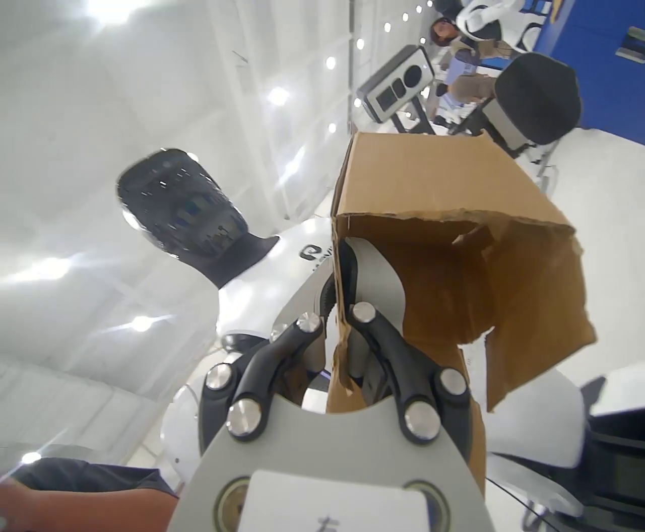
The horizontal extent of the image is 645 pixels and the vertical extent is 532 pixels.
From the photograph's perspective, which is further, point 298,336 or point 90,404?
point 90,404

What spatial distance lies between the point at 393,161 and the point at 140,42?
3.944m

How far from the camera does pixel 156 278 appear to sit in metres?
3.486

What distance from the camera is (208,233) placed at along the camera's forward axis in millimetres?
424

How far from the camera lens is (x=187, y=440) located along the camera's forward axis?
27.5cm

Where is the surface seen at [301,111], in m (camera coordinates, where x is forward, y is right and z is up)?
(4.535, -0.577, 2.754)

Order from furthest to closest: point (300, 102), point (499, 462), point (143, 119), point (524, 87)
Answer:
point (300, 102), point (143, 119), point (499, 462), point (524, 87)

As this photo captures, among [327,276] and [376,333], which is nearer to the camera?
[376,333]

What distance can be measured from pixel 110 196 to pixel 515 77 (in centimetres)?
391.7

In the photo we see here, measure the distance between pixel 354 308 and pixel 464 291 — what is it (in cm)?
10.8

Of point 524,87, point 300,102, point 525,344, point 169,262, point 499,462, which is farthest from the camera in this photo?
point 300,102

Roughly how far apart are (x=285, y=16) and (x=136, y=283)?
463.8 centimetres

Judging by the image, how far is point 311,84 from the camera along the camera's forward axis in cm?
443.7

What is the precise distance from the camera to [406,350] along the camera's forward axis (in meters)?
0.075

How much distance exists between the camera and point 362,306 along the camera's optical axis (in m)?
0.090

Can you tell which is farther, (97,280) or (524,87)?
(97,280)

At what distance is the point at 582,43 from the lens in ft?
2.558

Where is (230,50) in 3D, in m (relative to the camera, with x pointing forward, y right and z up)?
(3.128, -1.412, 2.819)

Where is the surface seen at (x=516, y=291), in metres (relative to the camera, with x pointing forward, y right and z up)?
(0.119, 0.091, -0.018)

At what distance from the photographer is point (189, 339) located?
4.283 metres

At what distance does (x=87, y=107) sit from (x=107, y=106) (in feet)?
0.643

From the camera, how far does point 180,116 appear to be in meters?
3.032

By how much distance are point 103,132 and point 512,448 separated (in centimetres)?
396.8
